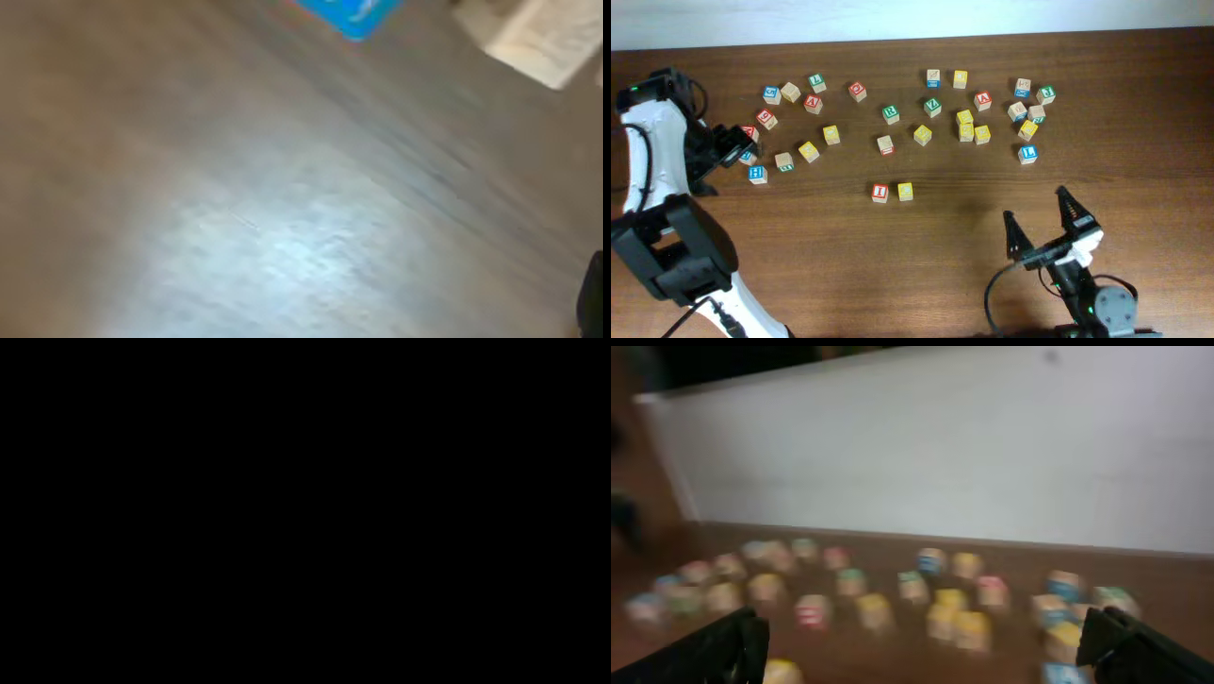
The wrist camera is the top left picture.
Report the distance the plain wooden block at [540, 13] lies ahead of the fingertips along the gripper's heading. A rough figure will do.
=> 8 centimeters.
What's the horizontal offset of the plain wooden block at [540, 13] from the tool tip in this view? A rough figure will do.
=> 8 centimeters to the right.
